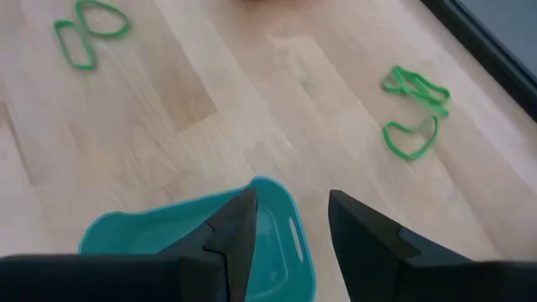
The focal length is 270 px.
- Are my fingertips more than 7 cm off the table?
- Yes
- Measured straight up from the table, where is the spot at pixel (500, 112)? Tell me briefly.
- Its height is 0.0 cm.
